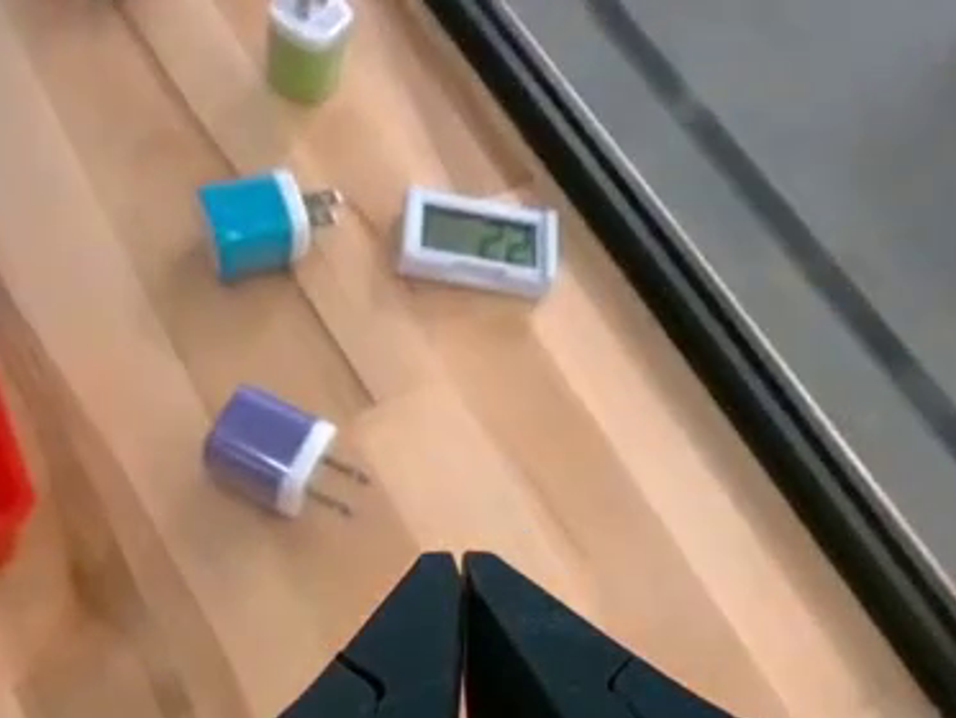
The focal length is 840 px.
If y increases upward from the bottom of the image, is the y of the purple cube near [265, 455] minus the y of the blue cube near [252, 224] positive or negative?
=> negative
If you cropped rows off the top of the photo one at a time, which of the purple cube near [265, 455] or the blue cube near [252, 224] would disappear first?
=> the blue cube
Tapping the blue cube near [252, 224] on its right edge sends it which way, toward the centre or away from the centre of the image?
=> away from the centre
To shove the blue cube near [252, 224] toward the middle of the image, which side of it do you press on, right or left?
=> left
